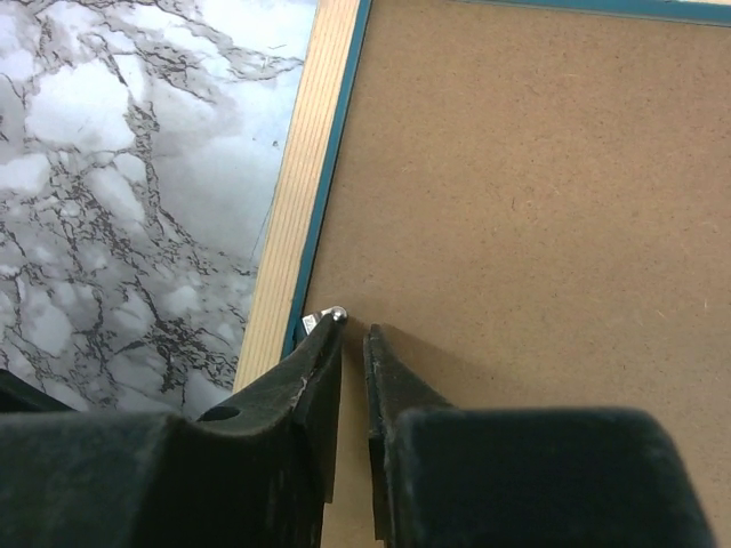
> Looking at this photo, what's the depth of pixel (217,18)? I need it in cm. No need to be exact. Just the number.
18
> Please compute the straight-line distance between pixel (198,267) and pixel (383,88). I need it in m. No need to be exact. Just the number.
0.10
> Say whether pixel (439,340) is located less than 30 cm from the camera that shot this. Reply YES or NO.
YES
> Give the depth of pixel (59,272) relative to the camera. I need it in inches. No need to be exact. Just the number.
8
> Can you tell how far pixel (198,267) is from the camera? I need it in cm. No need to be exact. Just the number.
18
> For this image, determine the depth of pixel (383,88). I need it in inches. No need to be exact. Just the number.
6
